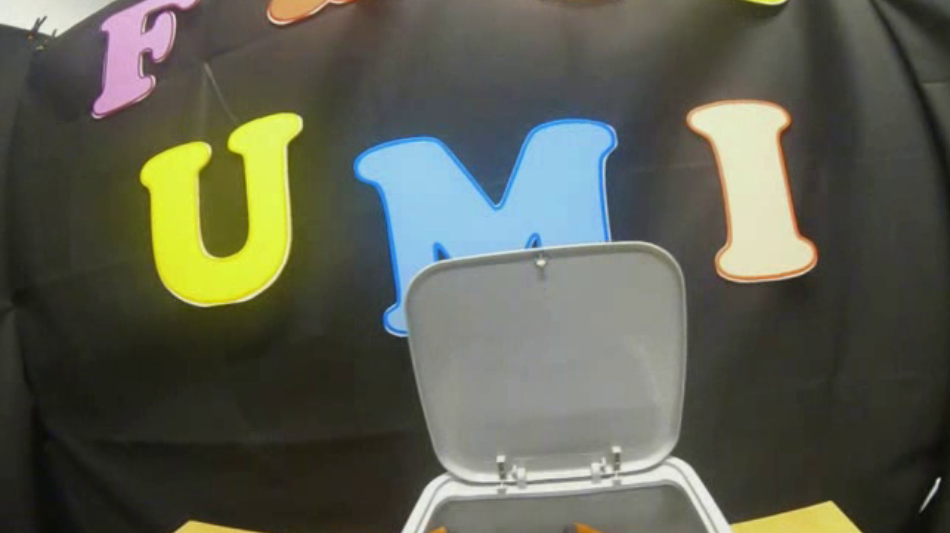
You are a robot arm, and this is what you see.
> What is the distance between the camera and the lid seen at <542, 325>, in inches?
That's 12.3 in.
